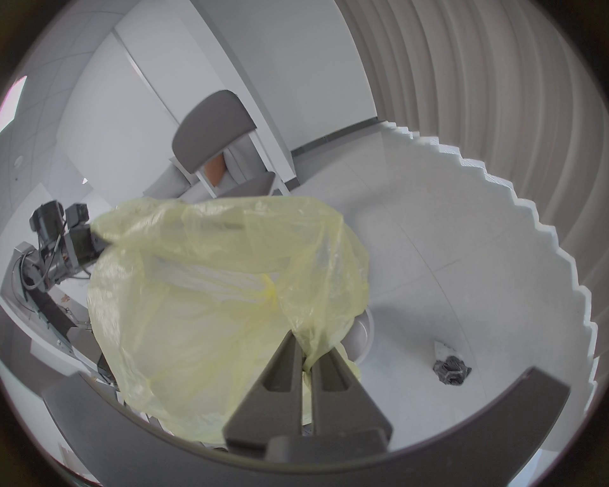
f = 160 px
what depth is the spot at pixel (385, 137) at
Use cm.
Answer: 133.1 centimeters.
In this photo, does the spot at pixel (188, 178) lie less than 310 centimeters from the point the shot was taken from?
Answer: Yes.
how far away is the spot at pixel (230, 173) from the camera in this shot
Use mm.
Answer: 1166 millimeters.
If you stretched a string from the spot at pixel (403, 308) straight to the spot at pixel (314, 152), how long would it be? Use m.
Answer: 1.768 meters.
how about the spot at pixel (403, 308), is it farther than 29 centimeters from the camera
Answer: Yes.
